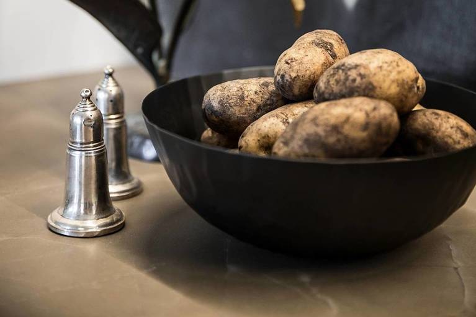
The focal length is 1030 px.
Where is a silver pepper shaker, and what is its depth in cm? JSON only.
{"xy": [86, 178], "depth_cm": 86.3}
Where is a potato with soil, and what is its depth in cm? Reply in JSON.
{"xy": [341, 130], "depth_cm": 73.5}
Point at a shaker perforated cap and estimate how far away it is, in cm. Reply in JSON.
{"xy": [85, 121], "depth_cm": 85.2}
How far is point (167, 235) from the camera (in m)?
0.87
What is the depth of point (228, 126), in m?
0.87
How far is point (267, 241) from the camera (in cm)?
77.8
